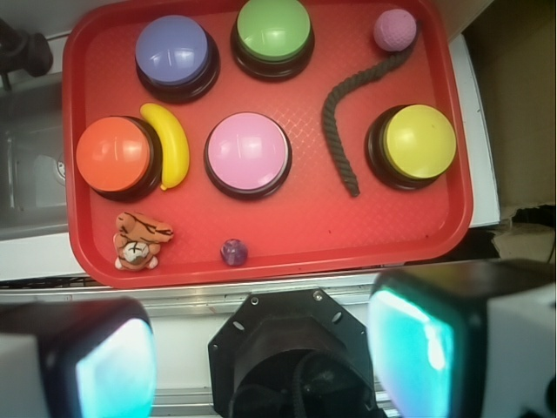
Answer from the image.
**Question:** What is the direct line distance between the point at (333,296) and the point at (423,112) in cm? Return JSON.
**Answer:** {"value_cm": 19.5}

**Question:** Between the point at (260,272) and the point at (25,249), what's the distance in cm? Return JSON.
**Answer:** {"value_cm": 24.9}

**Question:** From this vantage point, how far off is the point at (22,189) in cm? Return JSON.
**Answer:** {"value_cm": 28.9}

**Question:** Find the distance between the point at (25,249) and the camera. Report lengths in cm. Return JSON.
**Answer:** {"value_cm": 28.4}

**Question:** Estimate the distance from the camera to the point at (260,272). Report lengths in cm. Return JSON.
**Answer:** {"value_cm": 27.5}

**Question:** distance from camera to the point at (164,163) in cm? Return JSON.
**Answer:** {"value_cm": 27.0}

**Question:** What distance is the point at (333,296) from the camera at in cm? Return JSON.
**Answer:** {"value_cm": 27.7}

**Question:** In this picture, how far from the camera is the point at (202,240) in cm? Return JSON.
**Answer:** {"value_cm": 28.8}

